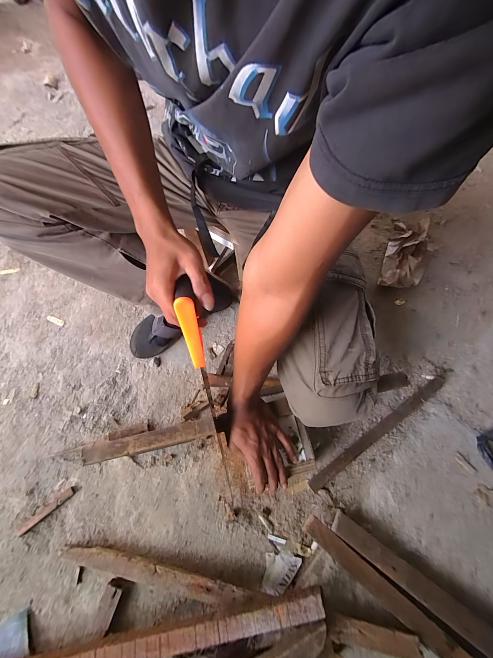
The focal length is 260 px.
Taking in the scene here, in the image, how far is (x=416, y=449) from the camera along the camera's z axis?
0.51 m

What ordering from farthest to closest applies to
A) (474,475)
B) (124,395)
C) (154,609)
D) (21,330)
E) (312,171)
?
(21,330) > (124,395) > (474,475) > (154,609) > (312,171)

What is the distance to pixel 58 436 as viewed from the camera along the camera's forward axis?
1.884 ft

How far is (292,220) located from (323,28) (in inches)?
3.75

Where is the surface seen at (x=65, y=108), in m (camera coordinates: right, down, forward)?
(-0.870, -1.060, 1.249)

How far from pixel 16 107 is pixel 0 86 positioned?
27.9cm

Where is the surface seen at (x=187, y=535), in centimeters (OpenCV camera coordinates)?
(-10.9, 38.6, 48.5)

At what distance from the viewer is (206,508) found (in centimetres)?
50.5

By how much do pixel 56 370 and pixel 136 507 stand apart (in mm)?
385

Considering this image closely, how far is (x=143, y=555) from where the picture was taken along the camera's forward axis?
0.47 m

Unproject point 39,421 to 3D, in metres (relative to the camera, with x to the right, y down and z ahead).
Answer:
(-0.474, 0.213, 0.594)

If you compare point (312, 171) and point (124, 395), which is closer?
point (312, 171)

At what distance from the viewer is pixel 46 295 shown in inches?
29.82

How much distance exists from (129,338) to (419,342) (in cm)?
75.3

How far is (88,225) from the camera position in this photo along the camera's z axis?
42.5 cm

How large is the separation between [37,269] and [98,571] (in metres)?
0.80

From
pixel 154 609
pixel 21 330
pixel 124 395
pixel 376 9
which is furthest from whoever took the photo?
pixel 21 330

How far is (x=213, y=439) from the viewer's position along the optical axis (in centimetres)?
56.7

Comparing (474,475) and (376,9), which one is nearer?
(376,9)

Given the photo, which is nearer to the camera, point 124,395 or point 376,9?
point 376,9

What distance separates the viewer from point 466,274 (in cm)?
73.8

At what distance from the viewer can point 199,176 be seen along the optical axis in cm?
41.4

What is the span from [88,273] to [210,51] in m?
0.44
